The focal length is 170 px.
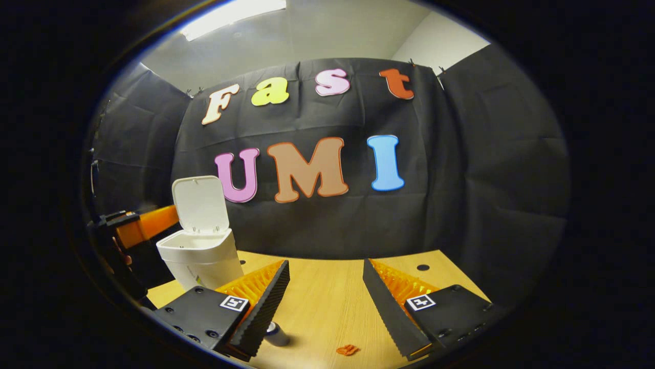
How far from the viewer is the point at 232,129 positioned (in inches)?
30.42

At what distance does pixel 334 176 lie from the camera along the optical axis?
0.732m

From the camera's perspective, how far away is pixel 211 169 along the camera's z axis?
31.83 inches

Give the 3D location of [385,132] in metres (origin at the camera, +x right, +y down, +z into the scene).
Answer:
(0.298, -0.355, 0.686)

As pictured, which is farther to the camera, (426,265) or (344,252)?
(344,252)

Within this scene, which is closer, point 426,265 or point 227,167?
point 426,265

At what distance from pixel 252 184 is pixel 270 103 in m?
0.508

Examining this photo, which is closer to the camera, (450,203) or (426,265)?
(426,265)

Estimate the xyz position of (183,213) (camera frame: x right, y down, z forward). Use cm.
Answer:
(-42.1, 4.5, 38.5)

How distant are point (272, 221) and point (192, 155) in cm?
74.9

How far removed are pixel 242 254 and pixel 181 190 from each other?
58.2cm

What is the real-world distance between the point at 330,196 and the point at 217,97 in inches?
41.34

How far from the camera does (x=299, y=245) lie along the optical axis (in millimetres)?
794

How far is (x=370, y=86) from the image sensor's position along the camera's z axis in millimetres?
666

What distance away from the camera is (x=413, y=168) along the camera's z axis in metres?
0.681

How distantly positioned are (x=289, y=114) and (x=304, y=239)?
70.6 centimetres

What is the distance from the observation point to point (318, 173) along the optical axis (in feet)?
2.432

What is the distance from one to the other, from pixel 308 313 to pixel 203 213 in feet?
1.468

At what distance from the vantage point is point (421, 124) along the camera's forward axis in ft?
2.138

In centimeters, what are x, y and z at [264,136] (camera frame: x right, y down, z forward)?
(-28.6, -36.4, 75.9)

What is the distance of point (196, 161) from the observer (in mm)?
817
